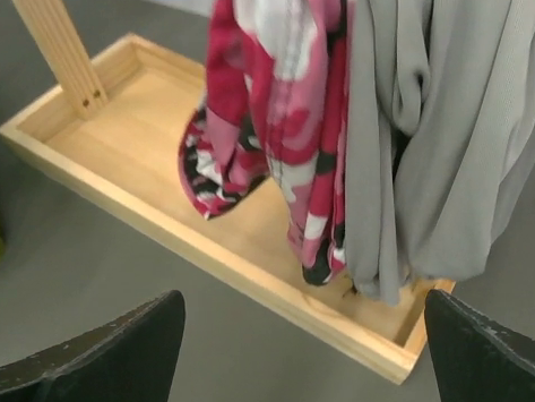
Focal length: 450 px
left or right from the fingertips to the pink patterned garment @ (274, 109):
Left
lateral correction for the grey garment @ (447, 35):
Right
end effector advance needed to reach the grey garment @ (447, 35):
12.3 centimetres
